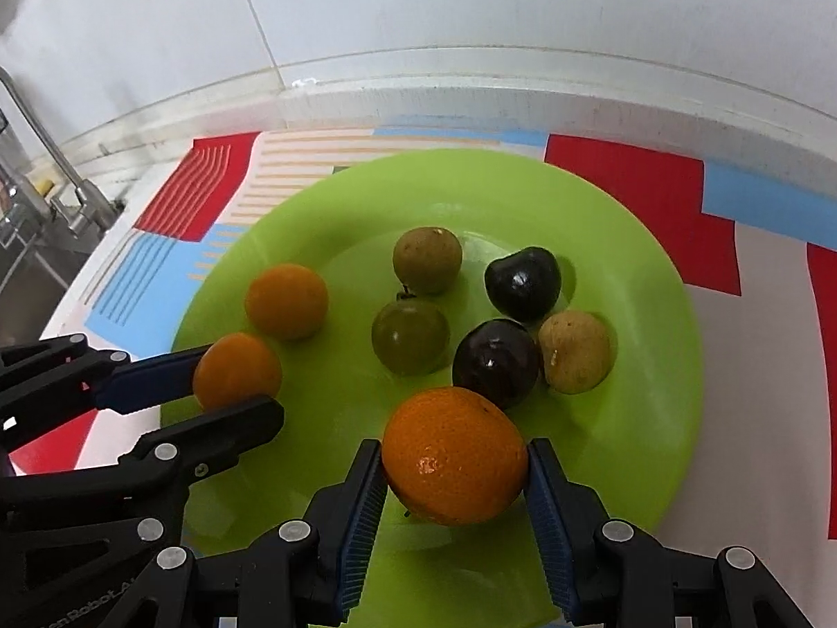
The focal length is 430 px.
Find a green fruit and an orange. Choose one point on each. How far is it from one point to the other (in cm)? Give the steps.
Green fruit: pixel (408, 329), depth ≈ 14.8 cm
Orange: pixel (454, 454), depth ≈ 10.2 cm
Difference across the image ≈ 3.5 cm
Depth difference = 14.8 - 10.2 = 4.6 cm
Distance = √(difference across the image² + depth difference²) = √(3.5² + 4.6²) = 5.8 cm
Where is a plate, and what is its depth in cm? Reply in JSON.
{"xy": [442, 588], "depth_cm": 11.2}
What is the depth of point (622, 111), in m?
0.19
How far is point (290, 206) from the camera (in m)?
0.21
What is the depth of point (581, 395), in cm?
14.4
